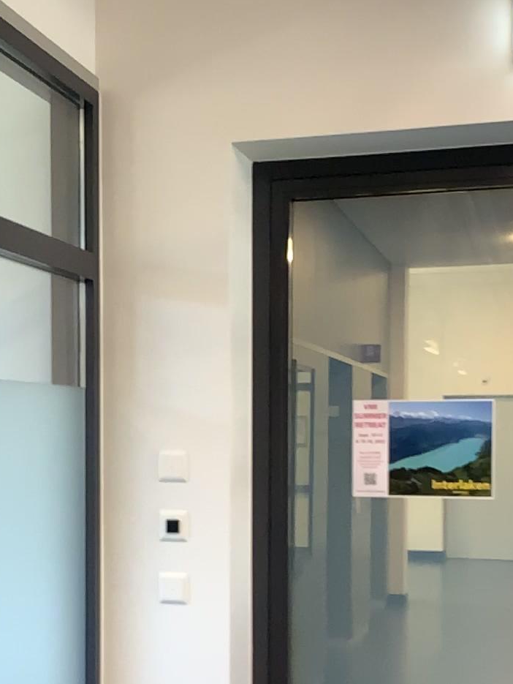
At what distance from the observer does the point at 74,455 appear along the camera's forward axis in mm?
3473

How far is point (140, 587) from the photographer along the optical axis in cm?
341

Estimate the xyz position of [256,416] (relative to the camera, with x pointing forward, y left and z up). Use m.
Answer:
(3.45, 0.00, -0.22)

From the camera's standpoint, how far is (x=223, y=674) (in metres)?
3.36

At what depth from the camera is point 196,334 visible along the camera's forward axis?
3.45 metres

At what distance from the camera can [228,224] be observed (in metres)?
3.45

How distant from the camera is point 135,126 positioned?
3.53 meters

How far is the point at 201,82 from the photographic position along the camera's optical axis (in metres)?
3.49

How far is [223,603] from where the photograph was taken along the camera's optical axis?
3.39 metres

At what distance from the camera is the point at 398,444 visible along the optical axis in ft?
11.7

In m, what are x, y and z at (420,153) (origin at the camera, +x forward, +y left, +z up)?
(3.39, -0.46, 0.53)
